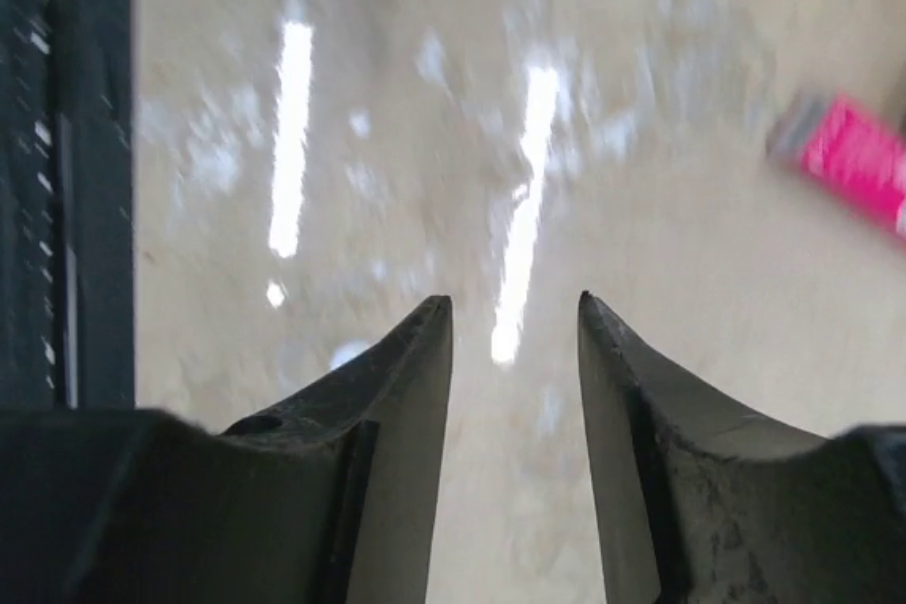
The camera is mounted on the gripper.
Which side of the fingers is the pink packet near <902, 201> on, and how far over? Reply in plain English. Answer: The horizontal offset in the image from the tool tip to the pink packet near <902, 201> is 7.7 inches right.
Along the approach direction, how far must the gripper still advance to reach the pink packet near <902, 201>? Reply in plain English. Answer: The axial distance from the jaws to the pink packet near <902, 201> is 5.2 inches.
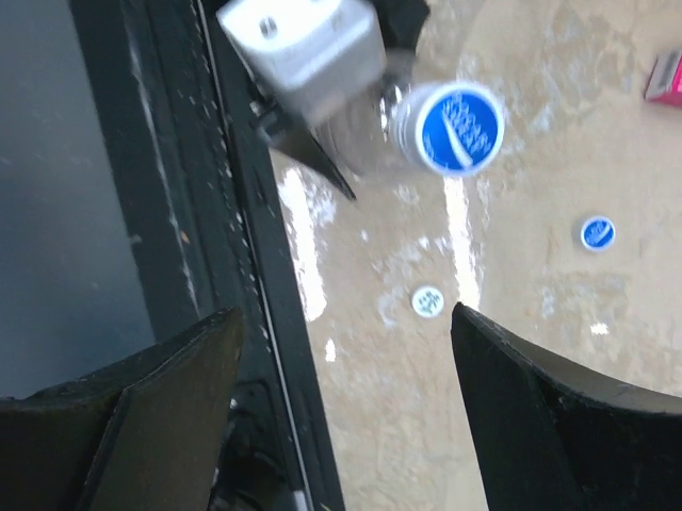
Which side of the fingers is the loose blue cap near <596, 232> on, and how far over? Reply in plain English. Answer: The horizontal offset in the image from the tool tip to the loose blue cap near <596, 232> is 8.3 inches right.
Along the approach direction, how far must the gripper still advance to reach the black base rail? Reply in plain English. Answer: The axial distance from the jaws to the black base rail is 7.9 inches.
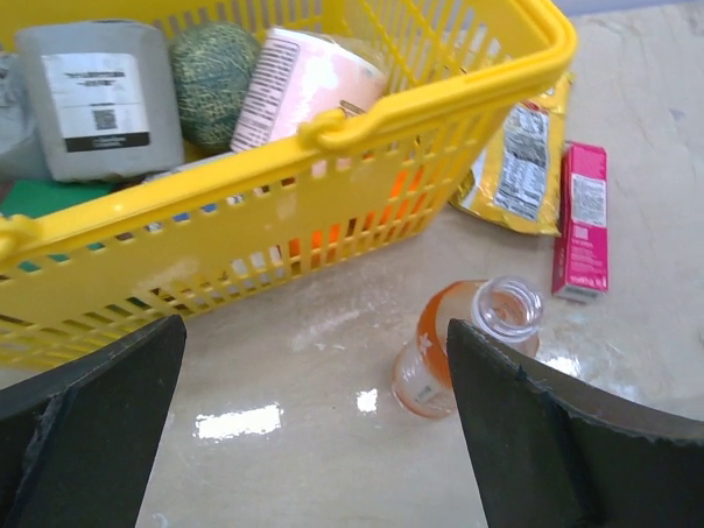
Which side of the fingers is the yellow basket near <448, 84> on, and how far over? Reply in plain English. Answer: The horizontal offset in the image from the tool tip to the yellow basket is 2.5 inches right.
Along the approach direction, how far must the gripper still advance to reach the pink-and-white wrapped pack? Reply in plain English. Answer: The axial distance from the jaws to the pink-and-white wrapped pack is 9.6 inches.
